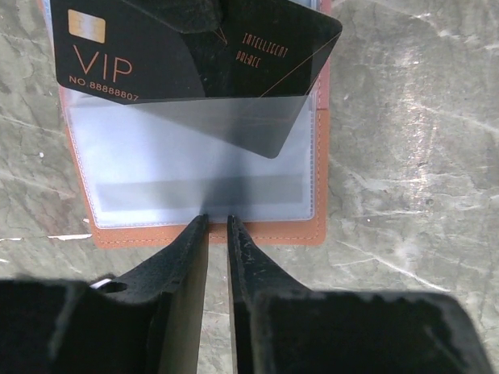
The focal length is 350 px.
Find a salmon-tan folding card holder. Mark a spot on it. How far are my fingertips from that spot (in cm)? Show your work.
Where the fingertips would meet: pixel (217, 223), depth: about 14.9 cm
Salmon-tan folding card holder: pixel (196, 108), depth: about 12.7 cm
Forward = object depth - fingertip depth = 12.7 - 14.9 = -2.2 cm
Right of the fingertips: about -0.7 cm
Down from the fingertips: about -4.4 cm
Total distance = sqrt(forward^2 + right^2 + down^2) = sqrt((-2.2)^2 + (-0.7)^2 + (-4.4)^2) = 5.0 cm
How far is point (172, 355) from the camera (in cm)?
6.4
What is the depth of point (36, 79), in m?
0.143
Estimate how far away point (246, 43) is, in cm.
11.3
